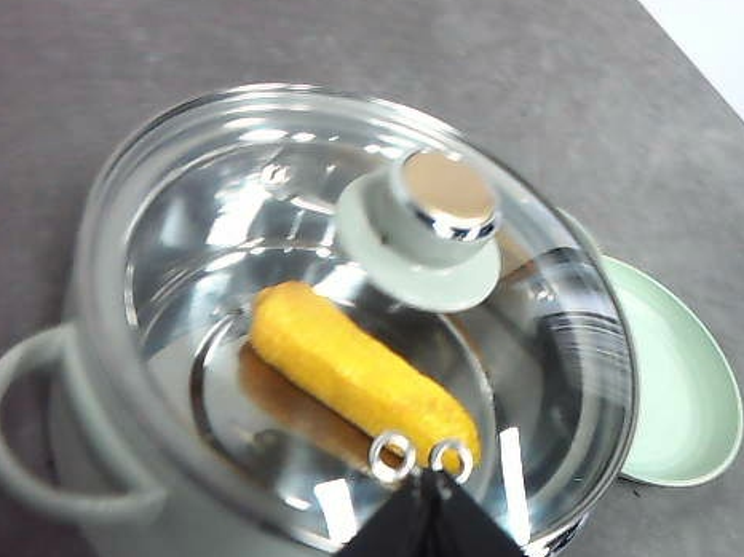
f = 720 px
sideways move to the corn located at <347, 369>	1.5 in to the left.
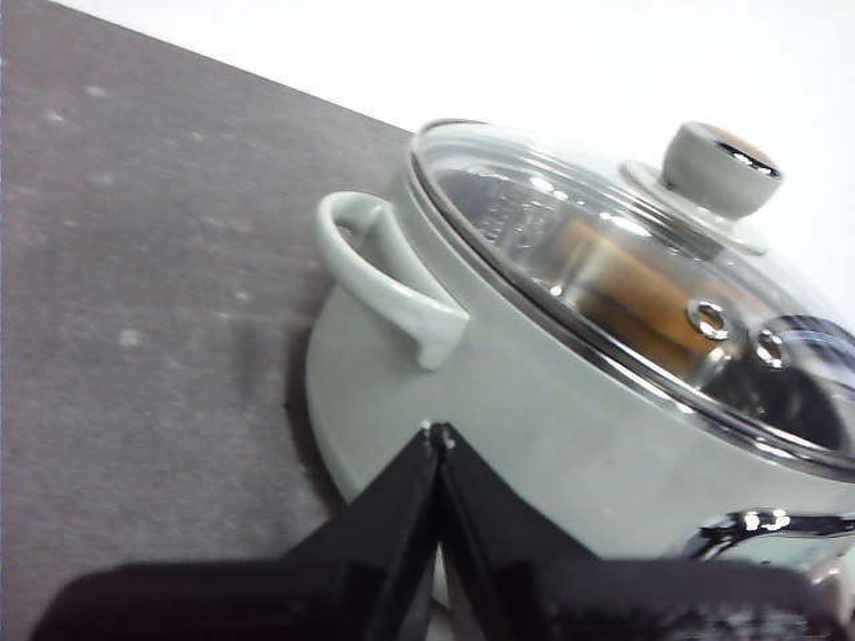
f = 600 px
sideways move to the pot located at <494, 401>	0.7 in to the right.
